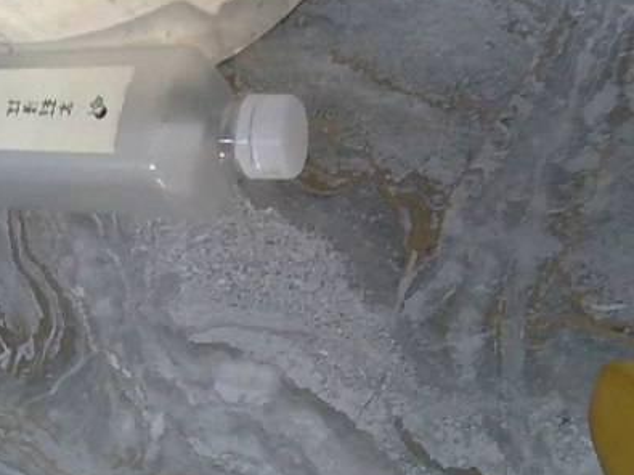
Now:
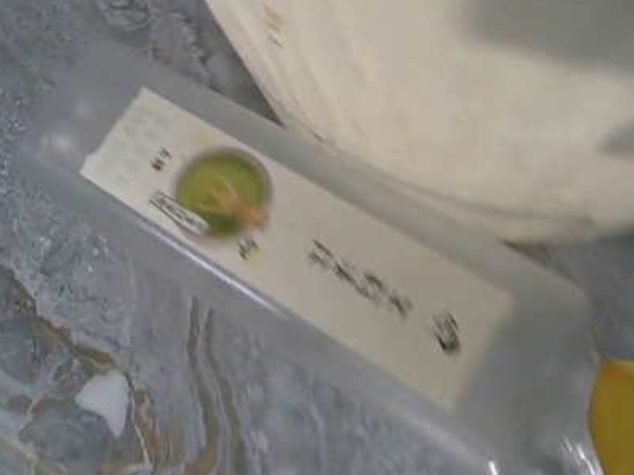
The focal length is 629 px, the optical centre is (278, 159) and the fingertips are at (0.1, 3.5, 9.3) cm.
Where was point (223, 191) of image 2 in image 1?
out of view
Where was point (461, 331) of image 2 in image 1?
[106, 101]
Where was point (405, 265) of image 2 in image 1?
[66, 84]
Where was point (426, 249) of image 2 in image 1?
[76, 68]
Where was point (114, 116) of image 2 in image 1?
out of view
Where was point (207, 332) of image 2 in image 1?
[23, 240]
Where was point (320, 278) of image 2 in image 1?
[15, 120]
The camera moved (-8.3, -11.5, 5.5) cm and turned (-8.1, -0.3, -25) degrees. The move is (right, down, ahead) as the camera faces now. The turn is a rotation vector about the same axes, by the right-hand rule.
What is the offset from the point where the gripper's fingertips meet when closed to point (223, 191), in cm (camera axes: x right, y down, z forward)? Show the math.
Same point in image 1: out of view, so can't triangulate
Depth ~ 17.7 cm
Right of the camera = (x - centre x) * depth / focal length = (223 - 278) * 17.7 / 629 = -1.5 cm
Down from the camera = (y - centre y) * depth / focal length = (191 - 159) * 17.7 / 629 = 0.9 cm
Offset = (right, down, depth) - fingertips = (-1.5, 0.9, 17.7) - (0.1, 3.5, 9.3) = (-1.6, -2.6, 8.4) cm
Between the fingers? no
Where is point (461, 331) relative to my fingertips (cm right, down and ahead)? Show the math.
Same point in image 1: (106, 101)
Lens distortion: small
With the camera's turn undone = (106, 101) rotated by (8.1, 0.3, 25) degrees = (165, -57)
Parallax in y = -57 - 331 = -388 px
Pixels from centre = -57 - 159 = -216 px
Depth = (focal length * move down - pixels from centre * move ahead) / parallax = (629 * (-11.5) - (-216) * 5.5) / (-388) = (-7233.5 - (-1188)) / (-388) = -6045.5 / (-388) = 15.6 cm
Right of the camera = (x - centre x) * depth / focal length = (461 - 278) * 15.6 / 629 = 4.5 cm
Down from the camera = (y - centre y) * depth / focal length = (331 - 159) * 15.6 / 629 = 4.3 cm
Offset = (right, down, depth) - fingertips = (4.5, 4.3, 15.6) - (0.1, 3.5, 9.3) = (4.4, 0.8, 6.3) cm
Between the fingers? no
